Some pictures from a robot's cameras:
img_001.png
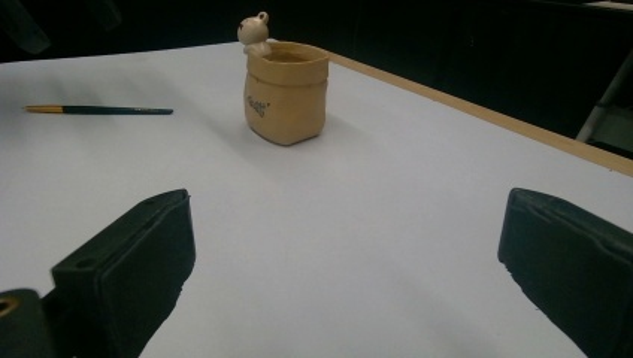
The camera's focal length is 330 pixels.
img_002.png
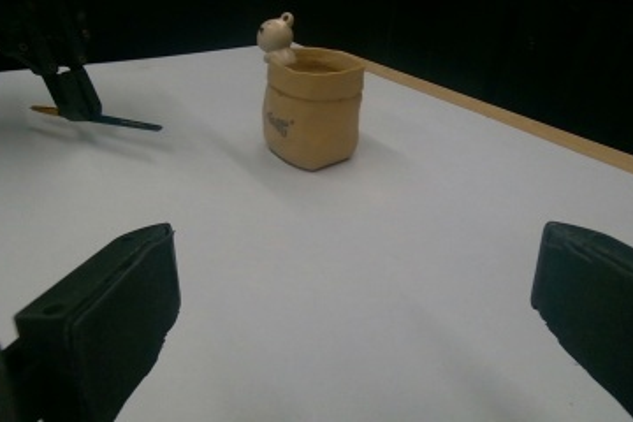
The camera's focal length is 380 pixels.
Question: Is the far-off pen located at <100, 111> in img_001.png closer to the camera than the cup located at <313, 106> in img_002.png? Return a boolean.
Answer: false

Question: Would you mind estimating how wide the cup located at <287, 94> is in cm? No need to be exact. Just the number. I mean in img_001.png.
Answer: 7

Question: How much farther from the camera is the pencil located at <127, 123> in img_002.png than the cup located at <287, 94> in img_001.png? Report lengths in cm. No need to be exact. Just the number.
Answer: 5

